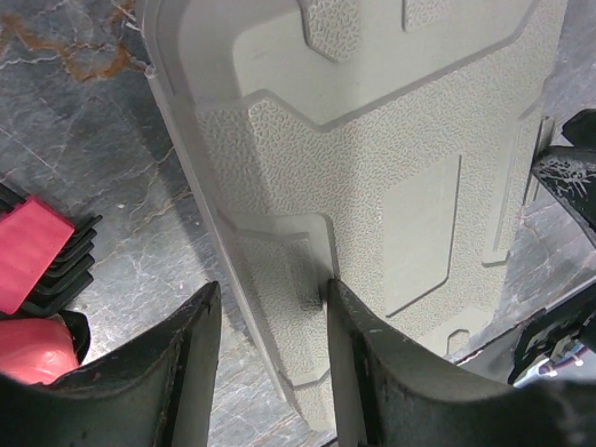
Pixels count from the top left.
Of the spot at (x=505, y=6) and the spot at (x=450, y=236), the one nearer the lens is the spot at (x=505, y=6).
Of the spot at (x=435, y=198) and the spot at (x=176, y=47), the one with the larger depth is the spot at (x=435, y=198).
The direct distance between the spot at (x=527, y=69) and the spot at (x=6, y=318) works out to 7.2in.
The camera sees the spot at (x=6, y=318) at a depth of 5.6in.
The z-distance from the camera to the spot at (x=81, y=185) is 5.3in.
